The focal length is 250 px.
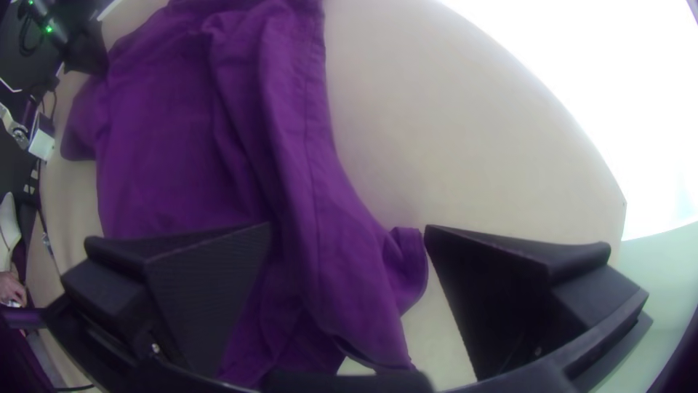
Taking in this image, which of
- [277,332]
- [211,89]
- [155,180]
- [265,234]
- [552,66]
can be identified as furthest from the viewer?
[552,66]

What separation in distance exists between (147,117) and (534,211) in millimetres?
466

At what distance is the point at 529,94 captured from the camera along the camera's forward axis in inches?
10.99

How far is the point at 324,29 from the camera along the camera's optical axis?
0.280 metres

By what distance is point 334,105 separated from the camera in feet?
0.816

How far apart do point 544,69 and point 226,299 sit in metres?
0.512

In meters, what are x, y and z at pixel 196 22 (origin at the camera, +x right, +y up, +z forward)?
(-0.214, 0.202, 0.258)

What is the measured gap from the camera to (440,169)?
23.5 cm

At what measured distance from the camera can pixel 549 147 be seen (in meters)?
0.256

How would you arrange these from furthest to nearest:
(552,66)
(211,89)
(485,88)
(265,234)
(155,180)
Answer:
(552,66) → (485,88) → (211,89) → (155,180) → (265,234)

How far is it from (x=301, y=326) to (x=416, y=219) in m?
0.139

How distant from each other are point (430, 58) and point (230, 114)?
0.238 metres

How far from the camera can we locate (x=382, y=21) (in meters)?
0.294

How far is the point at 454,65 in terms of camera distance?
0.914 feet

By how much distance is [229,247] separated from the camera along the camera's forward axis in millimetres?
70

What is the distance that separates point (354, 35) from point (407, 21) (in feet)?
0.277

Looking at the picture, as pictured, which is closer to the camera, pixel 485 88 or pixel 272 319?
pixel 272 319

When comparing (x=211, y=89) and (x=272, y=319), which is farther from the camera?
(x=211, y=89)

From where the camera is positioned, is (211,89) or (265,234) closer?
(265,234)

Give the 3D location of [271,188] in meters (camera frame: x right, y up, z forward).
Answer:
(-0.060, -0.016, 0.185)

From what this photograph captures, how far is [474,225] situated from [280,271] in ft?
0.605

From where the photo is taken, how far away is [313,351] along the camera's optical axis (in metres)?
0.166

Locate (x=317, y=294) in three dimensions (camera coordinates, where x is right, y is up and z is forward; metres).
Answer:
(-0.019, -0.075, 0.133)
